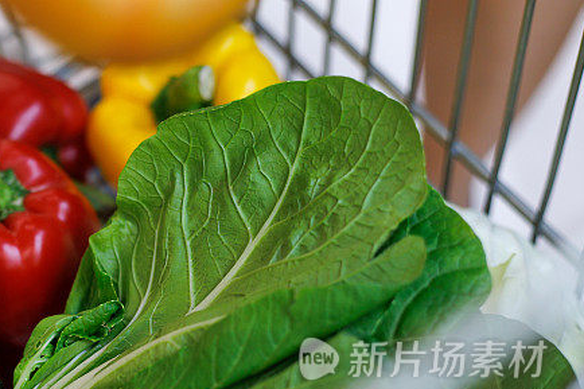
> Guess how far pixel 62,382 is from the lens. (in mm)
About 605 mm
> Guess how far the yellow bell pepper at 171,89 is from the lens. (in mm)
About 740 mm
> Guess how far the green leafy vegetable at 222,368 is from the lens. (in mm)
About 543 mm
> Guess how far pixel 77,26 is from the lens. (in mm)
About 752 mm
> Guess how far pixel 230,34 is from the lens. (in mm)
About 768 mm
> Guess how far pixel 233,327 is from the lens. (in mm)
About 537 mm
